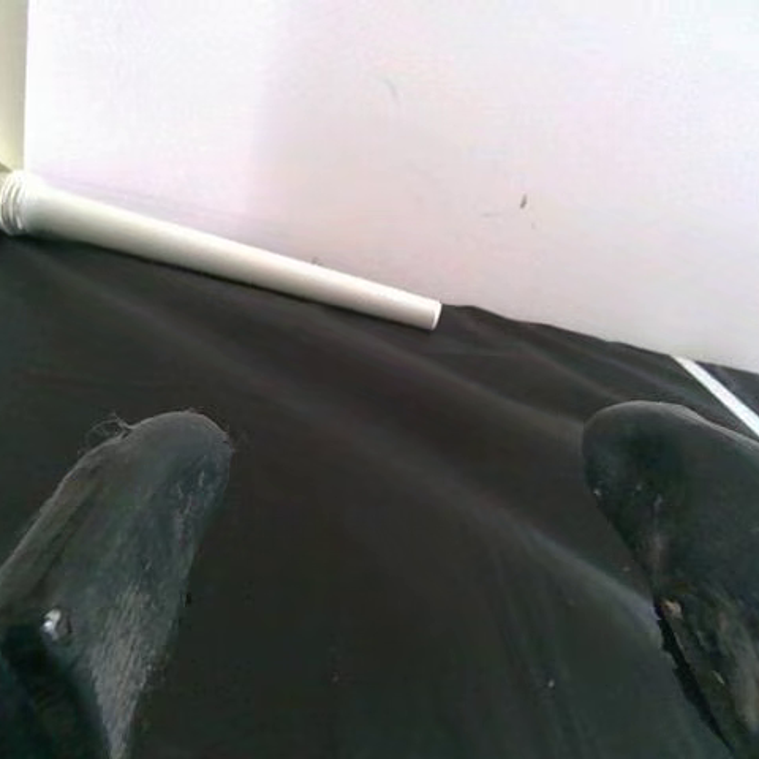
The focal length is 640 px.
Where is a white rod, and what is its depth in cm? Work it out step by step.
Position in the image: (33, 206)
Endpoints: (1, 198), (427, 330)
Size in the image = √((427 - 1)² + (330 - 198)²) = 446 px
True size ≈ 36.4 cm
Depth = focal length · true size / size in the image = 640 · 36.4 / 446 = 52.2 cm
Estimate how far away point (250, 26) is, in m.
0.582
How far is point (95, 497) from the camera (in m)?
0.070
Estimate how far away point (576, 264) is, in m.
0.664
